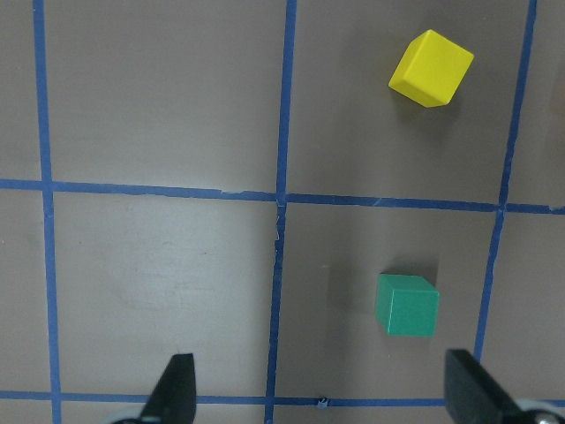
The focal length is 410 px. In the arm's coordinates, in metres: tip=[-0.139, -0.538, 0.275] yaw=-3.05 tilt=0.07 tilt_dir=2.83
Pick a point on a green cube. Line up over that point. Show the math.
Green cube: pixel (407, 305)
Going straight down, the gripper lands at: (281, 230)
Gap right in the image ≈ 0.122 m
Gap up in the image ≈ -0.070 m
Image right, in the arm's axes = (cos(yaw), sin(yaw)) = (cos(-3.05), sin(-3.05)) = (-0.996, -0.091)
Image up, in the arm's axes = (-sin(yaw), cos(yaw)) = (0.091, -0.996)
Move = gap right × image right + gap up × image up = 0.122 × (-0.996, -0.091) + (-0.070) × (0.091, -0.996) = (-0.128, 0.059) m
New position = tip + move = (-0.139, -0.538) + (-0.128, 0.059) = (-0.267, -0.479) m
Length of the move = √((-0.128)² + 0.059²) = 0.141 m
Lined up before moving (within 0.02 m)? 0.141 ≥ 0.02, so no
